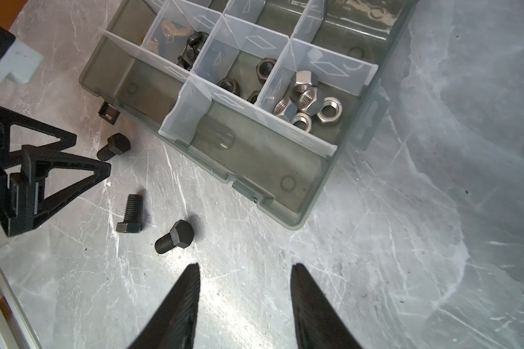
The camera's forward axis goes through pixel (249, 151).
What would the camera-frame (x forward, y left, z up) coordinates of the silver nut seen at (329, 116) be, in cm, if you shifted the origin to the gripper's fingertips? (12.4, -8.5, 8.1)
The hex-head bolt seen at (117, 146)'s position minus the fingertip position, in camera axes x forward, y left, z up, units of cm: what is it? (17.7, 15.4, 5.4)
